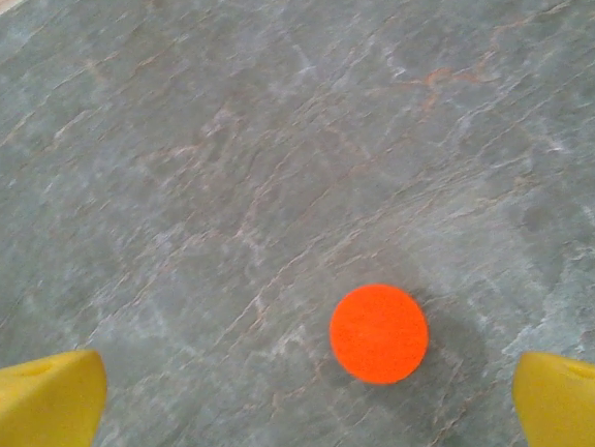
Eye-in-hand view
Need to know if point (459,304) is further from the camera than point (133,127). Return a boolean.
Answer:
false
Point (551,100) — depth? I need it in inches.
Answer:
8.8
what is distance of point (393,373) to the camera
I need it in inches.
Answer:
8.0
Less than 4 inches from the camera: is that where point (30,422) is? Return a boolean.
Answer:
true
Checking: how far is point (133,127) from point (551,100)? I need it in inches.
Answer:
11.0
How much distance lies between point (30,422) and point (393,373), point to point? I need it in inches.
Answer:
6.6
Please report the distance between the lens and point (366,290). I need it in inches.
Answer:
8.5
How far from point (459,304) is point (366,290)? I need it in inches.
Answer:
2.0
